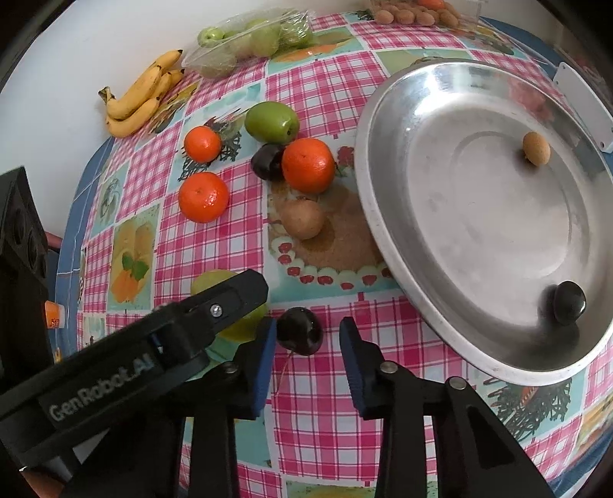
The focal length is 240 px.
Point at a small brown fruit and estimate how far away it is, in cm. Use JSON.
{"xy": [303, 218], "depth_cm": 13.0}
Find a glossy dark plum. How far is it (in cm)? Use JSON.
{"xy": [267, 159], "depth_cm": 15.2}
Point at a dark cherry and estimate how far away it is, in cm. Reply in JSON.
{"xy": [299, 327], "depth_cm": 12.1}
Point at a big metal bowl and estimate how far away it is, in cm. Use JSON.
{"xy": [477, 232], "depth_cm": 11.7}
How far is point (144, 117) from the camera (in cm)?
29.2
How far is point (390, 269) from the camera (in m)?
0.10
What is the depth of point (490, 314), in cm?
10.3
